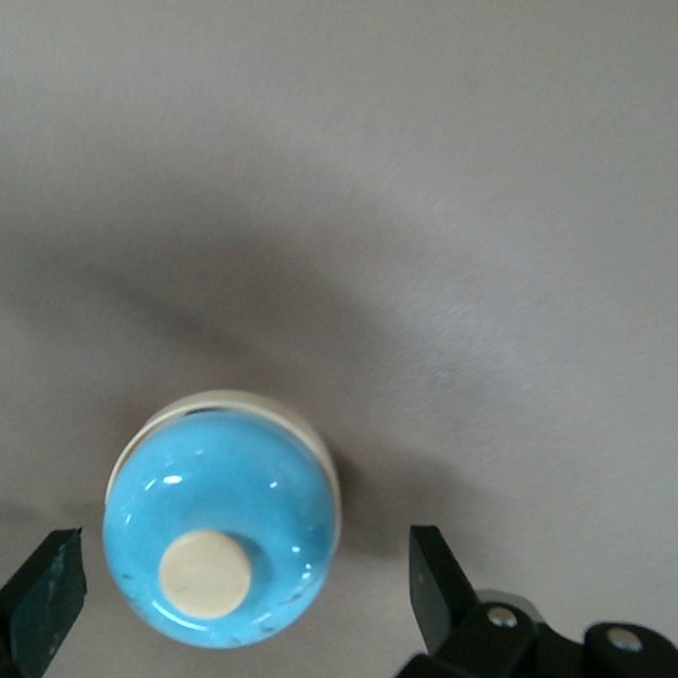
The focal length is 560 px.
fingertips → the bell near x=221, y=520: 0.04 metres
